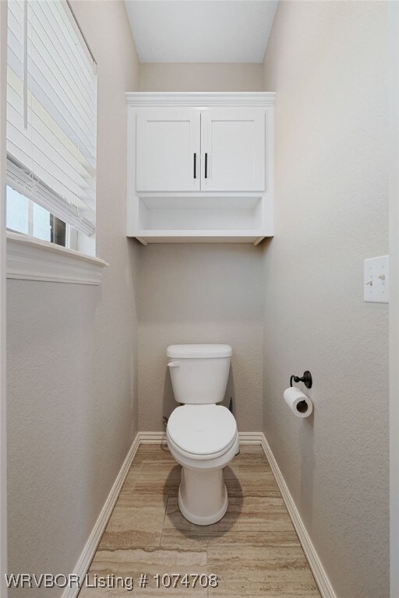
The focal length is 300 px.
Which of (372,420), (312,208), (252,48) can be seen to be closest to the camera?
(372,420)

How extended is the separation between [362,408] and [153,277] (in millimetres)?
1596

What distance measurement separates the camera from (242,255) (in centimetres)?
216

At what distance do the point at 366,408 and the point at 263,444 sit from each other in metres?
1.46

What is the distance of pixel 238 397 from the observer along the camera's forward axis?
219 centimetres

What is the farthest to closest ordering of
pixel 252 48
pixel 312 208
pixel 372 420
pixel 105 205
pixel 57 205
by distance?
pixel 252 48 > pixel 105 205 > pixel 312 208 > pixel 57 205 > pixel 372 420

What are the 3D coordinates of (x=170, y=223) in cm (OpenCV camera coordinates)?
(-21, -54, 216)

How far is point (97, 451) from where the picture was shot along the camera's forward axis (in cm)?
132

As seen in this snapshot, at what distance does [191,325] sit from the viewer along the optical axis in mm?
2180

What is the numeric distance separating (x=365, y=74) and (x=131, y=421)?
2029 mm

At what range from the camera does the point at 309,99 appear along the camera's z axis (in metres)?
1.25

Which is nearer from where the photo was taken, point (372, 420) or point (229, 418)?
point (372, 420)

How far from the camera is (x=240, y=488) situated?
1664mm

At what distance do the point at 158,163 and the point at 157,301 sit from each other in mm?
912

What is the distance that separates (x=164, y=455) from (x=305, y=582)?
108cm

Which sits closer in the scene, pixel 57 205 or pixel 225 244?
pixel 57 205

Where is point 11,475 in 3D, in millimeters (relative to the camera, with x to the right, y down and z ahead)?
(-464, 435, 746)

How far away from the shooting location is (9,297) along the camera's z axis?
0.75 m

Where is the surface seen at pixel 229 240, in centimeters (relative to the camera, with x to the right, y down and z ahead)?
(21, -40, 208)

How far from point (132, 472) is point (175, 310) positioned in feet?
3.45

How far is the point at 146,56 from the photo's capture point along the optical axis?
6.84 feet

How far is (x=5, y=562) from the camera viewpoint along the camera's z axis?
1.45 feet

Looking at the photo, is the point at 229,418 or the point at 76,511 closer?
the point at 76,511
